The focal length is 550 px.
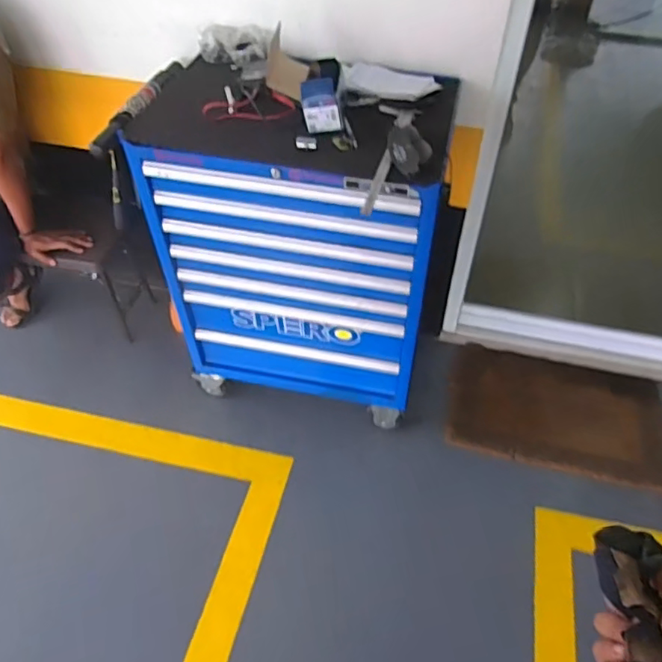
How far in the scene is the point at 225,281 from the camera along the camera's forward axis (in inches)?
56.47

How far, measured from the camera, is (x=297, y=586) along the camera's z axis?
1.466m

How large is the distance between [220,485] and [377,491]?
0.469 m

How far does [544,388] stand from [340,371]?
0.680 meters

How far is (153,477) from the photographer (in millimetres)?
1687

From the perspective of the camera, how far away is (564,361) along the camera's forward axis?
6.081 feet

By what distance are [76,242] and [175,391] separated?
65.6 cm

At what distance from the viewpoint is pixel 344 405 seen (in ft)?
5.753

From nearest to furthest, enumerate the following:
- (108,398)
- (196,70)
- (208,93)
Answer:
1. (208,93)
2. (196,70)
3. (108,398)

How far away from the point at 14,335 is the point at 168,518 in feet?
3.052

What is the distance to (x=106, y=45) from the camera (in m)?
1.520

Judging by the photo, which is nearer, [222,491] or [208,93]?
[208,93]

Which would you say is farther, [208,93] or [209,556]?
[209,556]

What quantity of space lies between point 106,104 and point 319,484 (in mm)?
1242

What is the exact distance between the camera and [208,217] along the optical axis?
129.8 cm

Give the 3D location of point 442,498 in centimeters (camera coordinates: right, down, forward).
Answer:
(32.9, 49.3, 159.6)

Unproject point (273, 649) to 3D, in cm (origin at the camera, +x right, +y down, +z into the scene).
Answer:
(-14.2, 79.6, 137.0)

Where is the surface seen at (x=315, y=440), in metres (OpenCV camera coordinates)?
(-0.047, 0.349, 1.754)

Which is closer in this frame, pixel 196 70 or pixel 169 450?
pixel 196 70

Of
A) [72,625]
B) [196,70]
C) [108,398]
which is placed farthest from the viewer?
[108,398]

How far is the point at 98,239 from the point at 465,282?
1156 mm

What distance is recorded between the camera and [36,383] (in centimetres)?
205.0

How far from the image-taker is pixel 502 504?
61.96 inches
